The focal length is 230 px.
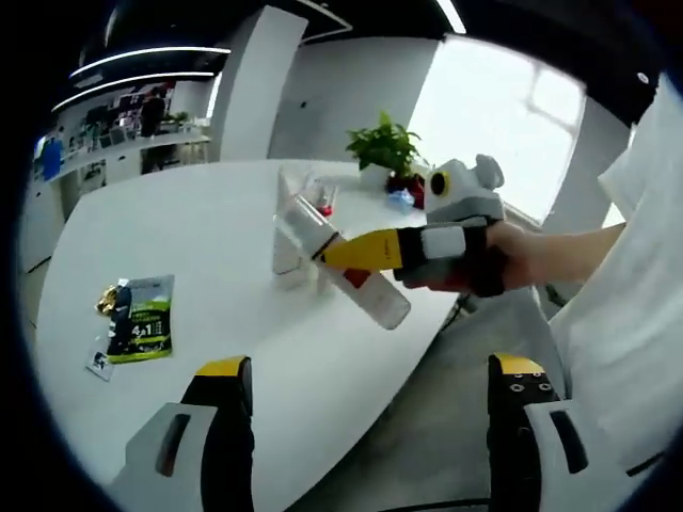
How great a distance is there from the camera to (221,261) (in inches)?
13.64

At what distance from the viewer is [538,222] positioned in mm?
1689

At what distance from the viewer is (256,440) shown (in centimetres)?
15.2

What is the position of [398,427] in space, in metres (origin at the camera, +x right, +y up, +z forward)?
(0.040, -0.189, 0.207)

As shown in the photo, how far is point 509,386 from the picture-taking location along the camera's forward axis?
0.221 ft

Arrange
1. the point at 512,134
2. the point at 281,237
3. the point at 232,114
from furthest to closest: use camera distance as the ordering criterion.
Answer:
1. the point at 232,114
2. the point at 512,134
3. the point at 281,237

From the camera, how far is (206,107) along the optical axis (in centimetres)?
295.2

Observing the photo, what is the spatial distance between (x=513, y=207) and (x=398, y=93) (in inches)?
70.69

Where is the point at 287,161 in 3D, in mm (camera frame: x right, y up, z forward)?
(-447, 595, 1183)

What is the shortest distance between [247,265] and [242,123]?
8.605 feet

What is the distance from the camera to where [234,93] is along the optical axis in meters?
1.649

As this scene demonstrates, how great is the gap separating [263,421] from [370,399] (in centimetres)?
12.7

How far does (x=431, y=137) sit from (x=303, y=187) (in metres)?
2.360

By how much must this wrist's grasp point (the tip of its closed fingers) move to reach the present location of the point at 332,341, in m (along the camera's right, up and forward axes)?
(-0.040, -0.057, 0.168)

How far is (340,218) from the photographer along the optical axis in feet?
2.151

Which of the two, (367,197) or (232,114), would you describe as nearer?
(367,197)

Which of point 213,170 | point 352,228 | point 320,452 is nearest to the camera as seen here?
point 320,452

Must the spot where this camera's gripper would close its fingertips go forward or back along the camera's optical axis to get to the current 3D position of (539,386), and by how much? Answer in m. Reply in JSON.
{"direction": "back", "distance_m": 0.063}

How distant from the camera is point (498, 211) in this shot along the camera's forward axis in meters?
0.190

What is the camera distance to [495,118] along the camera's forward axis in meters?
1.629

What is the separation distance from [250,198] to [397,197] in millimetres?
557

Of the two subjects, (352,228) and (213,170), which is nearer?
(352,228)

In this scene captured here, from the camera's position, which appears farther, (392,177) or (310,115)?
(310,115)

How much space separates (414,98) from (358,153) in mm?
1785

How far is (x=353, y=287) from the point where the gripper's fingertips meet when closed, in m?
0.047

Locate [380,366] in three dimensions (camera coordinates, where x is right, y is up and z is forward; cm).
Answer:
(2.2, -13.8, 27.8)

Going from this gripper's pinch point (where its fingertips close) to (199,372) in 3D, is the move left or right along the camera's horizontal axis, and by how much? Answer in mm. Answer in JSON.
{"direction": "left", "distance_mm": 73}
